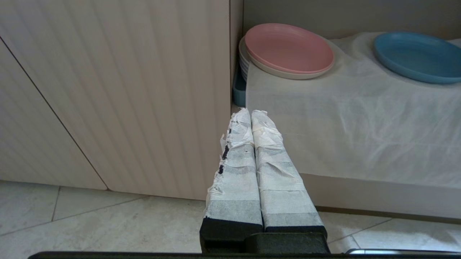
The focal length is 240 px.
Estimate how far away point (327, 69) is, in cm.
48.5
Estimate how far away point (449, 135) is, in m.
0.483
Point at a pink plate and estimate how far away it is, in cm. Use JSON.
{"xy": [283, 46], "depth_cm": 56.8}
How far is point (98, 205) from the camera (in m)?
0.807
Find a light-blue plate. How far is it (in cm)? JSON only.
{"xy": [415, 54], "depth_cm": 56.0}
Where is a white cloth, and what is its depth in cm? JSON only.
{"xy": [367, 121], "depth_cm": 48.6}
